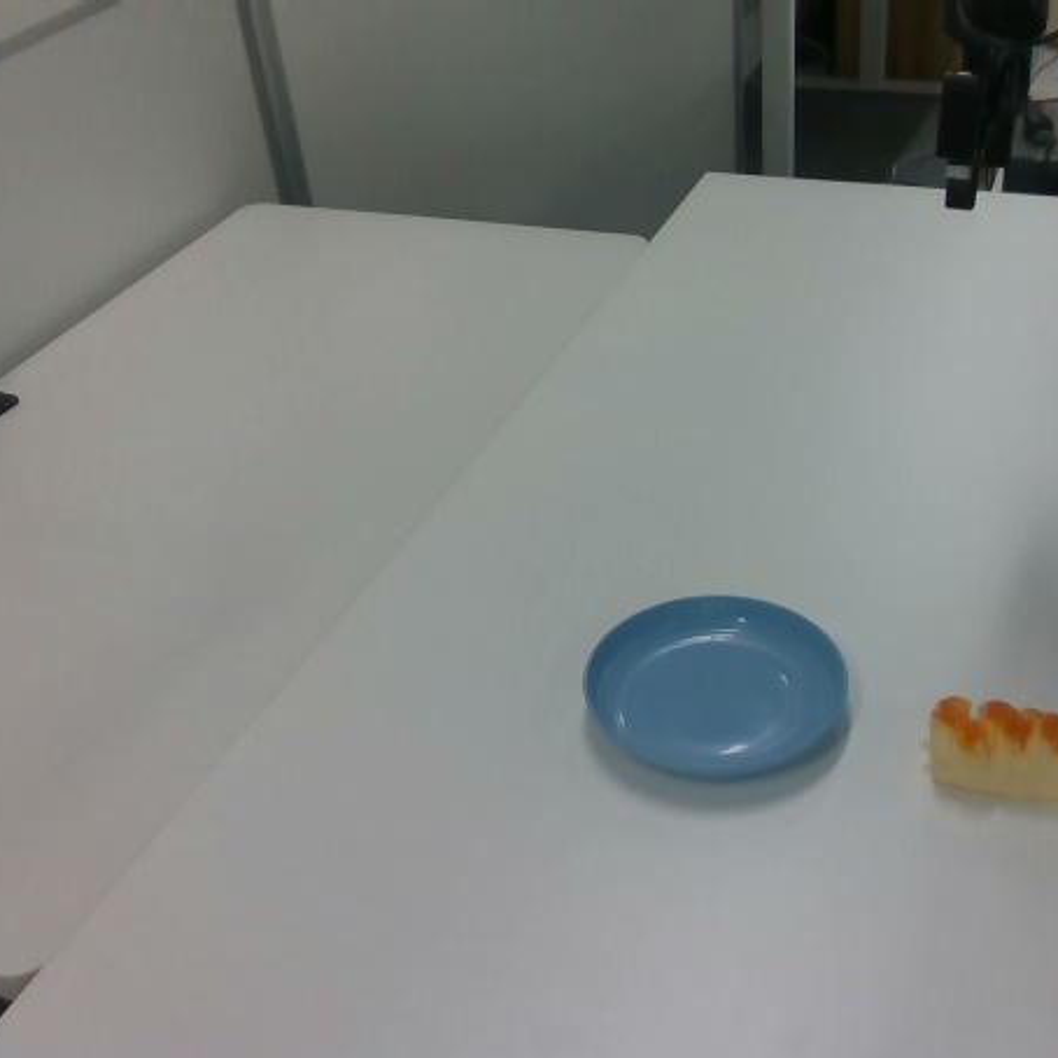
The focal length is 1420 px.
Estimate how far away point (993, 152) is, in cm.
111.6
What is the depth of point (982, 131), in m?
1.021
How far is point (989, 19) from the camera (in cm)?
98.5
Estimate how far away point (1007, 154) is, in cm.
111.2
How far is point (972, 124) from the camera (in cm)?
99.5
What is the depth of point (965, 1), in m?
0.986
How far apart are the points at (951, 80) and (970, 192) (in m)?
0.088
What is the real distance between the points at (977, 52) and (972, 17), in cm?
2.4
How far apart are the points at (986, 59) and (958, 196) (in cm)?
9.7
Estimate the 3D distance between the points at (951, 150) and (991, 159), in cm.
12.4
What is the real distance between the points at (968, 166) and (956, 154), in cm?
2.2
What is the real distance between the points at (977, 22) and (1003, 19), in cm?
1.7
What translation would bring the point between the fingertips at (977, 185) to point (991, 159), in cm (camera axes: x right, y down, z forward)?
1.8, -2.8, 2.8
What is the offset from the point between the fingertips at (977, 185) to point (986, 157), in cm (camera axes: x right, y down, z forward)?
1.5, -3.0, 2.9
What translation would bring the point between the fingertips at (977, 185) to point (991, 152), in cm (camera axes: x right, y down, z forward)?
1.7, -3.2, 2.5
